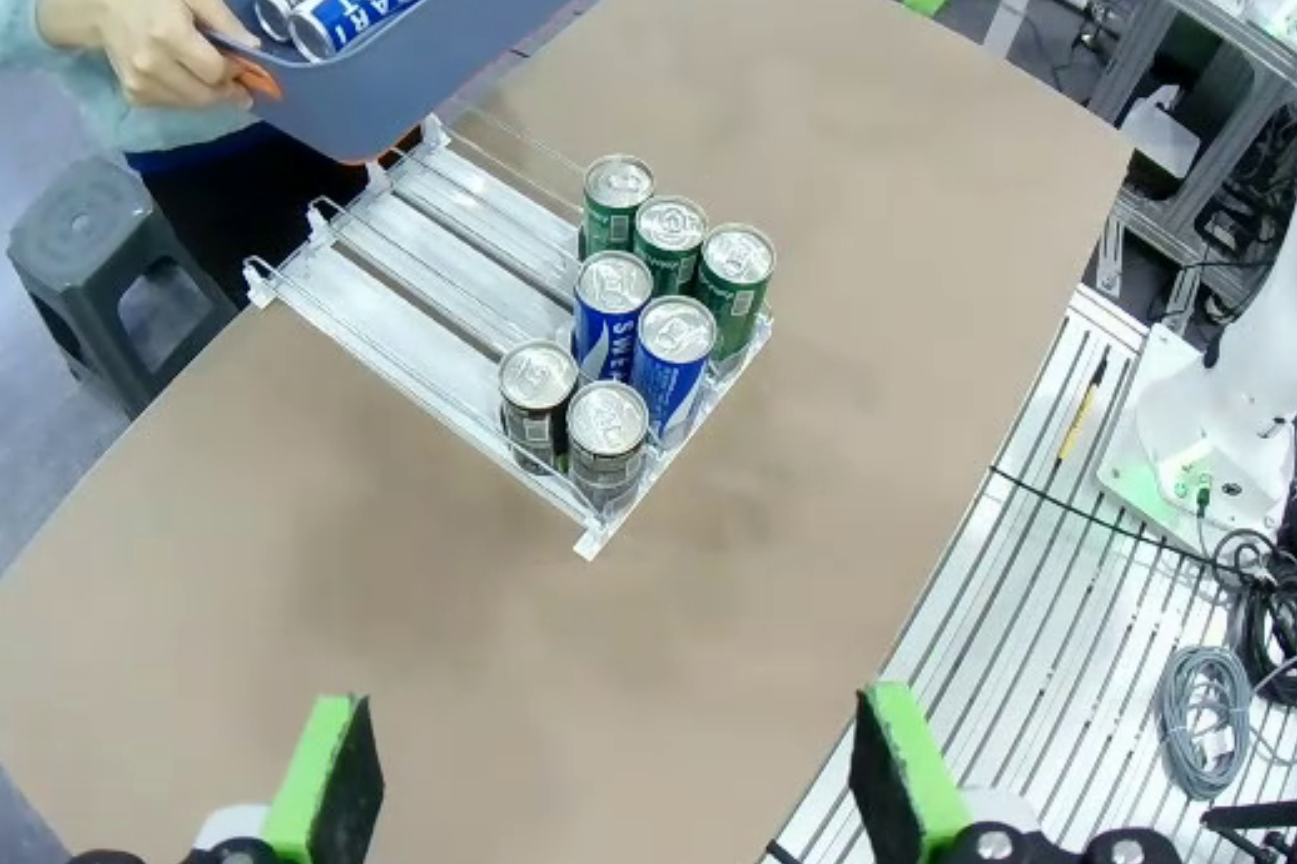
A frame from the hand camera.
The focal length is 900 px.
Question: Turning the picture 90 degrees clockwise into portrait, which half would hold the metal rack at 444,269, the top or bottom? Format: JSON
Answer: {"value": "top"}

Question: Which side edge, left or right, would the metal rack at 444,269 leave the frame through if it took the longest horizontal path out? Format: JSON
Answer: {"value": "right"}

